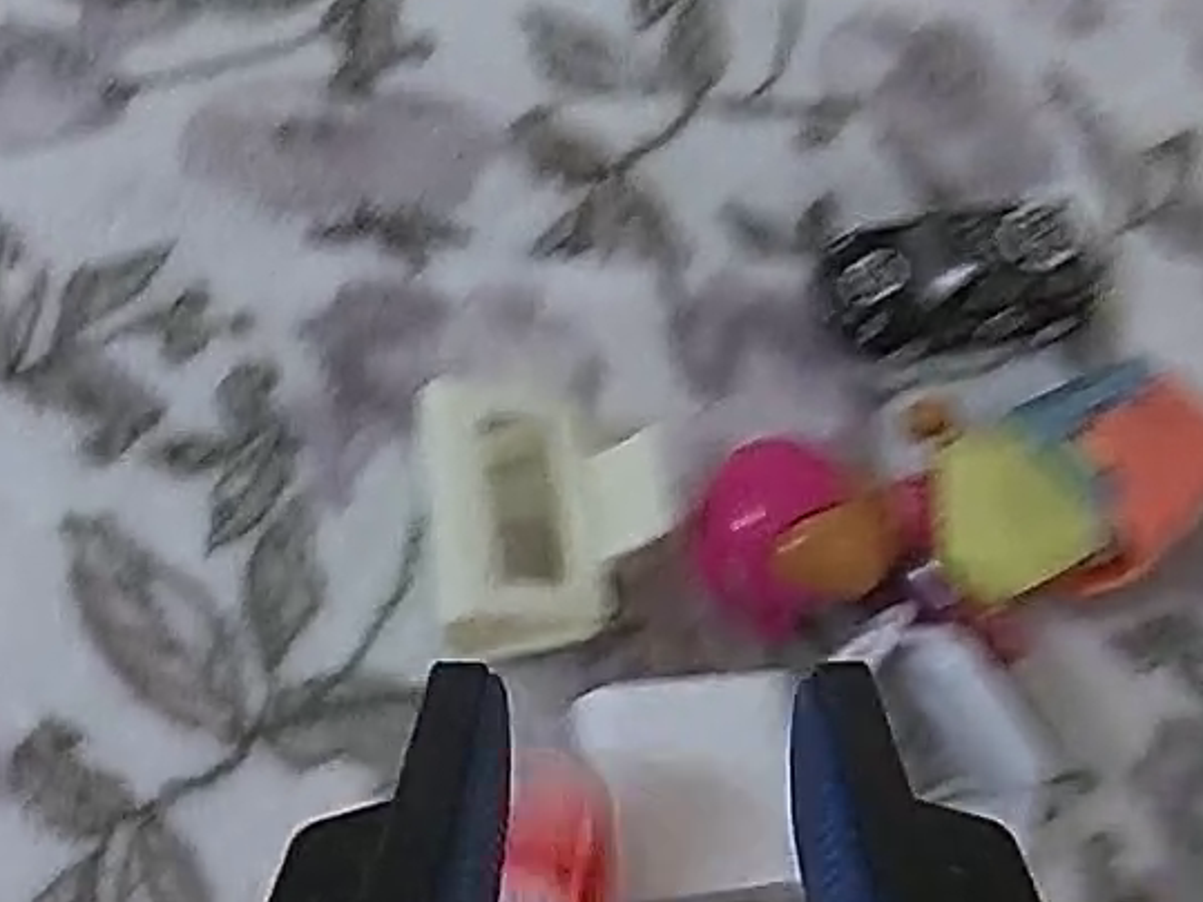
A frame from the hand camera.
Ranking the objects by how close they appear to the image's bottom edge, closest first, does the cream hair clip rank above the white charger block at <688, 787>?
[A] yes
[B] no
B
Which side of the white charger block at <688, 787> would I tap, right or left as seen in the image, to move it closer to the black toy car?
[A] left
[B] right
A
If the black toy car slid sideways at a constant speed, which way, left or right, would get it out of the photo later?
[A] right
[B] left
B
